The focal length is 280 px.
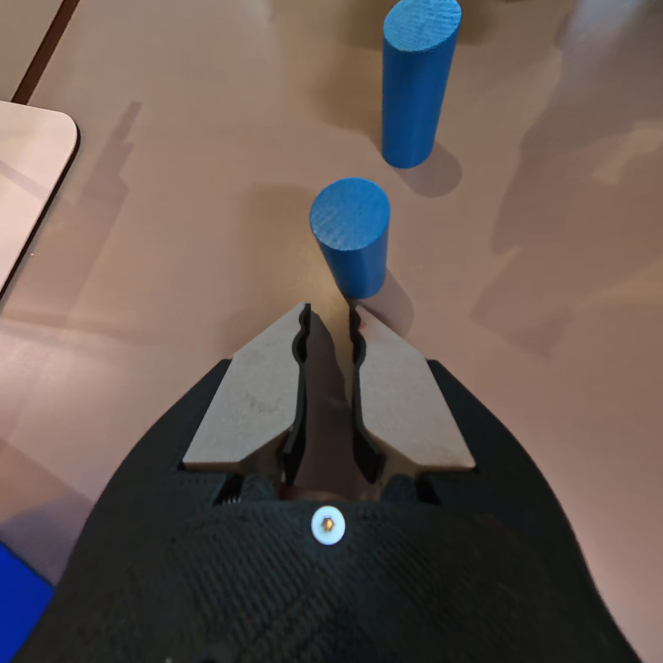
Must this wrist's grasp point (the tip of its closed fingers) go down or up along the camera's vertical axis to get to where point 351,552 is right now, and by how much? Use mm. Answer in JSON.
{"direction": "down", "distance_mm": 52}

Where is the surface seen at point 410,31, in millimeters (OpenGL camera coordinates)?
(31, 118, -110)

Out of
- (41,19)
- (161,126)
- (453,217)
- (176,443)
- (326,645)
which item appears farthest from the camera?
(41,19)

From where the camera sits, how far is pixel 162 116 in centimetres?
20.7

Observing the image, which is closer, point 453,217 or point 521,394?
point 521,394

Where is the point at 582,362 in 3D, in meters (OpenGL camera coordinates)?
(0.119, -0.015, -0.132)

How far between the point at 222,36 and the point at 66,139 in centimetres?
14.4

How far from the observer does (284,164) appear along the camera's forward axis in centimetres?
18.2

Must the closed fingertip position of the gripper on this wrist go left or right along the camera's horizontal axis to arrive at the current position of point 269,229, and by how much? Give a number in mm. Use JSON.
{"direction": "left", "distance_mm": 39}

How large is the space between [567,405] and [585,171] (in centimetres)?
12.3

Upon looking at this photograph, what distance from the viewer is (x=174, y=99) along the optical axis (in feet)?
0.683

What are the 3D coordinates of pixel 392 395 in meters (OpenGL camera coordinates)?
(0.018, -0.019, -0.081)

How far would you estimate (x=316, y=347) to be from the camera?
0.156 m

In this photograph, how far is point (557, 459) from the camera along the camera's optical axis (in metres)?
0.127

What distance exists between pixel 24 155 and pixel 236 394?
30.0 centimetres

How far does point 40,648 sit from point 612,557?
0.185 metres

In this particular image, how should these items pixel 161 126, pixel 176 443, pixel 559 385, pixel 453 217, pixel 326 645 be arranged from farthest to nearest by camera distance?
1. pixel 161 126
2. pixel 453 217
3. pixel 559 385
4. pixel 176 443
5. pixel 326 645

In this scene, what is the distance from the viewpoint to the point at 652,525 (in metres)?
0.117

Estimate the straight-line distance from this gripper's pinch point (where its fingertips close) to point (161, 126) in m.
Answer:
0.193

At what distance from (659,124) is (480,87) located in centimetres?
9.3

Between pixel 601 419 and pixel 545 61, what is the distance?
20.0 cm

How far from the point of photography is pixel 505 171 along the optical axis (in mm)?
155

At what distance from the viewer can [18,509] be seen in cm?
16.9

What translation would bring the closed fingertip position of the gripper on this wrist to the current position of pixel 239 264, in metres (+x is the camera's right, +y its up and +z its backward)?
(-0.057, 0.027, -0.022)

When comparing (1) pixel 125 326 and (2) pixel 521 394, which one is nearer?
(2) pixel 521 394

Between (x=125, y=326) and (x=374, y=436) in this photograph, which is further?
(x=125, y=326)

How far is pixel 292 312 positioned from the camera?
0.122 m
